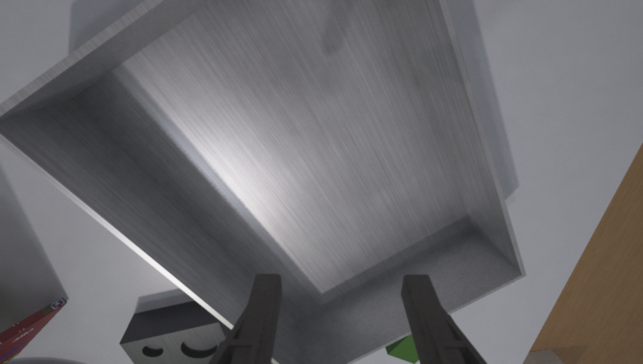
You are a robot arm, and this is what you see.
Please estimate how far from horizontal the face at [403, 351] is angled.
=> about 0 deg
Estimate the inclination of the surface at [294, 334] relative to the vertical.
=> about 0 deg
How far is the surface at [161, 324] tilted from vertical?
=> about 0 deg
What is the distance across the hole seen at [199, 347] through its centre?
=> about 3 cm
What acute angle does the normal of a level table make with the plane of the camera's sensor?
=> about 62 deg
